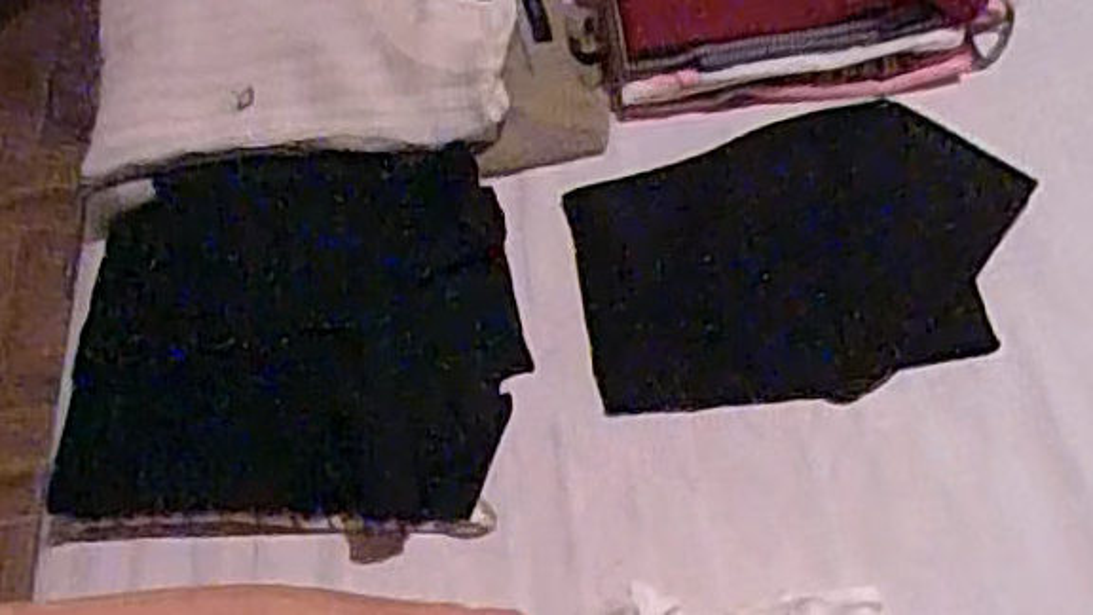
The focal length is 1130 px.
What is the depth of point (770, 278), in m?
0.637
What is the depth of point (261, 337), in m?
0.637
